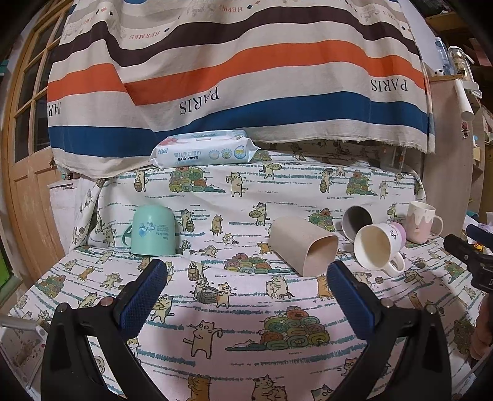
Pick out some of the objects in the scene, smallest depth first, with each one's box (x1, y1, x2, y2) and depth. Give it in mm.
1. beige rectangular cup: [268, 216, 338, 277]; 240 mm
2. white mug: [354, 222, 406, 277]; 265 mm
3. green mug: [121, 205, 176, 256]; 298 mm
4. baby wipes pack: [150, 130, 260, 168]; 350 mm
5. white mug: [341, 203, 388, 242]; 370 mm

